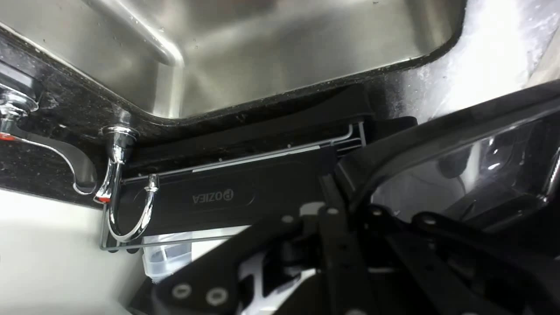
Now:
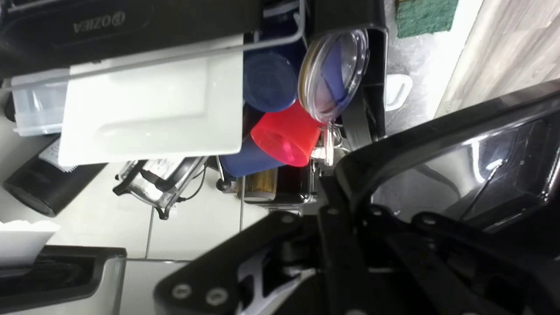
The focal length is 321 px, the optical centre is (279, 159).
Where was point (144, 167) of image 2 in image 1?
hidden
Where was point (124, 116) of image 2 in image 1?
hidden
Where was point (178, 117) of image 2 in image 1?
hidden
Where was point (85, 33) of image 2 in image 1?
[203, 205]
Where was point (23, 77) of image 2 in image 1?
[157, 236]
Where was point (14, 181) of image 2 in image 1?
[137, 305]
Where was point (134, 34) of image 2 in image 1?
[242, 210]
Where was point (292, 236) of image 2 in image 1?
on the gripper
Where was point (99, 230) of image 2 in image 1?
out of view
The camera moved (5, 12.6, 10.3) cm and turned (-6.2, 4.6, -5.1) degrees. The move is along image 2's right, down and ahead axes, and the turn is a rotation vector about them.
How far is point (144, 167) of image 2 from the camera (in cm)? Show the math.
In image 1: hidden, so can't triangulate
Depth ≈ 46.4 cm
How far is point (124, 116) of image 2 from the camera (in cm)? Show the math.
In image 1: hidden, so can't triangulate
Depth ≈ 29.7 cm
